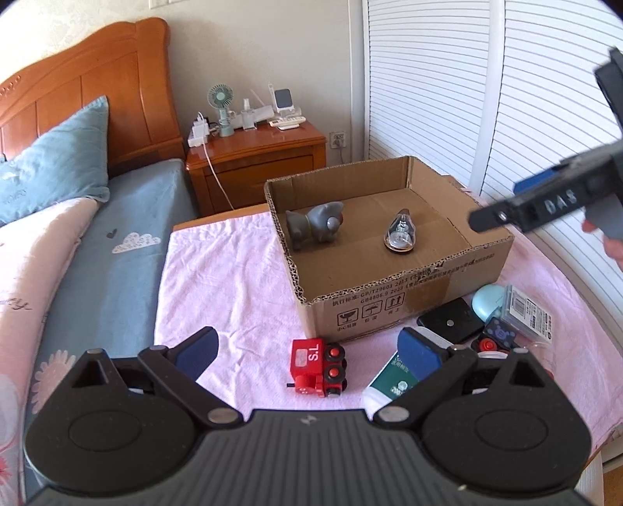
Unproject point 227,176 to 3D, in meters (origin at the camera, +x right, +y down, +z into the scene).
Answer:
(-0.268, -0.280, 0.907)

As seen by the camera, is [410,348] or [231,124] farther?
[231,124]

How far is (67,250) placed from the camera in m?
0.546

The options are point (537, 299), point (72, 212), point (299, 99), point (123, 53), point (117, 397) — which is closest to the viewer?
point (117, 397)

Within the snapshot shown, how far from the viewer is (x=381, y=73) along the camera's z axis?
3.297ft

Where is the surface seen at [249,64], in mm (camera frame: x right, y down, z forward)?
(-245, -823, 994)

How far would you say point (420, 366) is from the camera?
0.371 feet

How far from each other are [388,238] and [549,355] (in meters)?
0.256

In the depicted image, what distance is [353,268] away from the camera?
1.126 ft

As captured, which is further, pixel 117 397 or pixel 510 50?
pixel 510 50

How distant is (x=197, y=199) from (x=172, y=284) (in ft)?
2.166

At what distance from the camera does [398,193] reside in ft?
1.550

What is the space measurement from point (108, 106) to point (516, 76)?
1258 mm

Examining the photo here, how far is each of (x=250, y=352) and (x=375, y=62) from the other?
1.236m

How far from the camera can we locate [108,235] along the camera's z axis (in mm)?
623

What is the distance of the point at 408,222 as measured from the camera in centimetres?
38.0

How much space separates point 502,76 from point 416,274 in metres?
0.602

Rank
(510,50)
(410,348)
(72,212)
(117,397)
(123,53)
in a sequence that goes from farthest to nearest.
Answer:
1. (123,53)
2. (72,212)
3. (510,50)
4. (410,348)
5. (117,397)

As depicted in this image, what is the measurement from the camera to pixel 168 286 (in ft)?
1.194

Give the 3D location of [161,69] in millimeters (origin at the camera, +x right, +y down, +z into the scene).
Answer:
(-525, -684, 769)

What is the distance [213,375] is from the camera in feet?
0.880

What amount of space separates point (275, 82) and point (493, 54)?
908mm

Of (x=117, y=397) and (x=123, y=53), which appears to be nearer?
(x=117, y=397)
